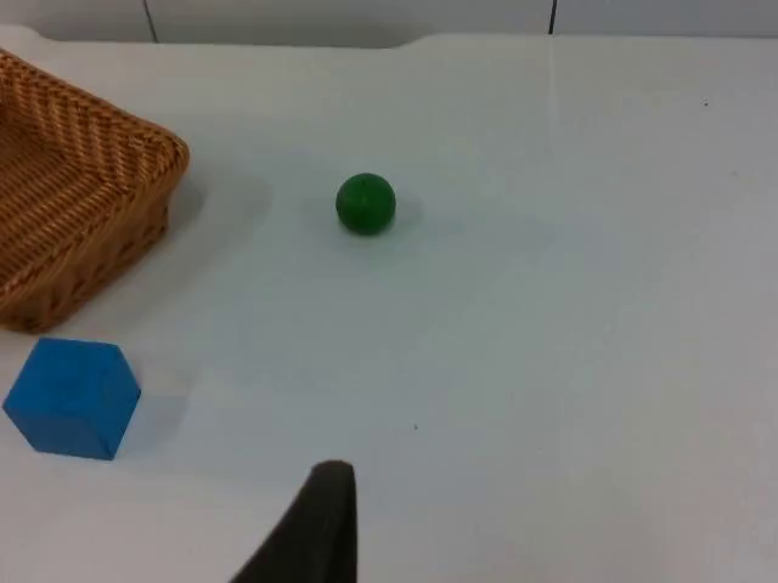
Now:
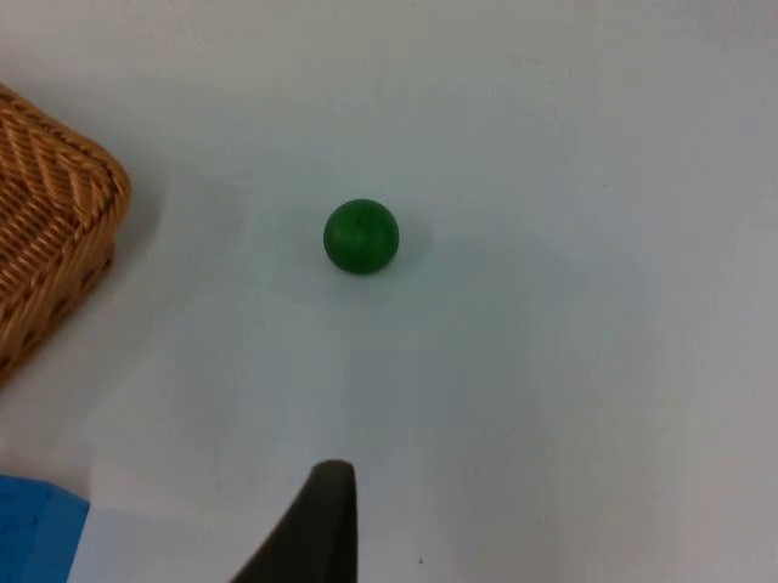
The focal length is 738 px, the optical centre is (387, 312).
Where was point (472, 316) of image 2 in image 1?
[455, 262]
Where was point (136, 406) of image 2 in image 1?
[182, 325]
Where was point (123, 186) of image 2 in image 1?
[184, 152]
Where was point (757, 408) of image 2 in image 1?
[689, 319]
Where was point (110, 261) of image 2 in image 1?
[164, 229]
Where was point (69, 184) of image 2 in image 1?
[137, 163]
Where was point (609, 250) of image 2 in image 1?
[564, 217]
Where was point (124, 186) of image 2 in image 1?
[185, 152]
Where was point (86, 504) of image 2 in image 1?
[138, 390]
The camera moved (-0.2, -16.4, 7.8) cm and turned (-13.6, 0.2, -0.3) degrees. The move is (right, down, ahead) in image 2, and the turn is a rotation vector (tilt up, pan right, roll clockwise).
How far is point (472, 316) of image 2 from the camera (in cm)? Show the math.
In image 1: (455, 262)
Lens distortion: small
Corrected for the turn = (455, 262) rotated by (13.6, -0.2, 0.3) degrees = (456, 80)
Shift in y = 80 - 316 = -236 px
Pixels from centre = 80 - 312 = -232 px
Depth = (focal length · move down - pixels from centre · move ahead) / shift = (738 · (-16.4) - (-232) · 7.8) / (-236) = (-12103.2 - (-1809.6)) / (-236) = -10293.6 / (-236) = 43.6 cm
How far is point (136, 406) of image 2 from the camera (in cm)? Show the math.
In image 1: (182, 325)
Lens distortion: small
Corrected for the turn = (182, 325) rotated by (13.6, -0.2, 0.3) degrees = (175, 146)
Shift in y = 146 - 406 = -260 px
Pixels from centre = 146 - 312 = -166 px
Depth = (focal length · move down - pixels from centre · move ahead) / shift = (738 · (-16.4) - (-166) · 7.8) / (-260) = (-12103.2 - (-1294.8)) / (-260) = -10808.4 / (-260) = 41.6 cm
